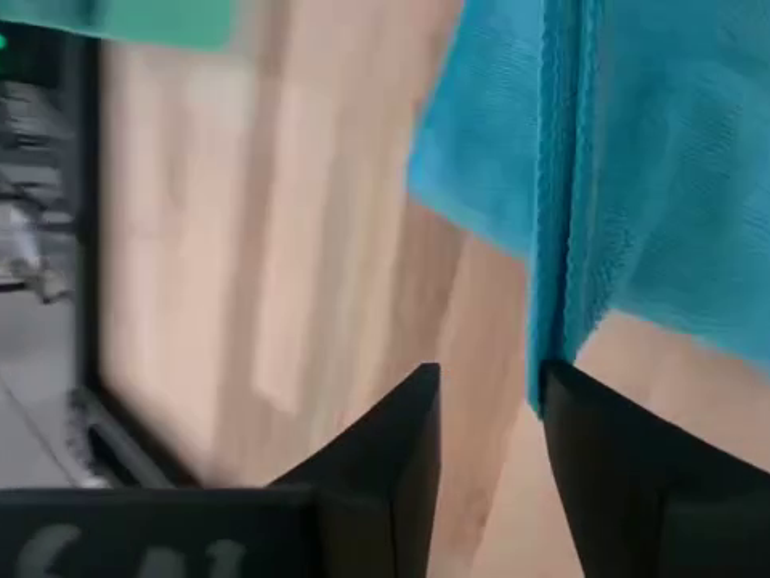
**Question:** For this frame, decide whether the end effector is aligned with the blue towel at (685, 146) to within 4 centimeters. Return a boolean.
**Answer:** False

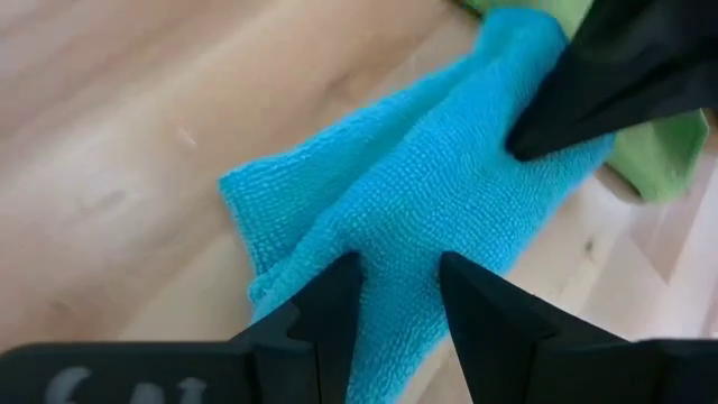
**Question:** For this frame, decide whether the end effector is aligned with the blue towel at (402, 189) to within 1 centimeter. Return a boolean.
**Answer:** False

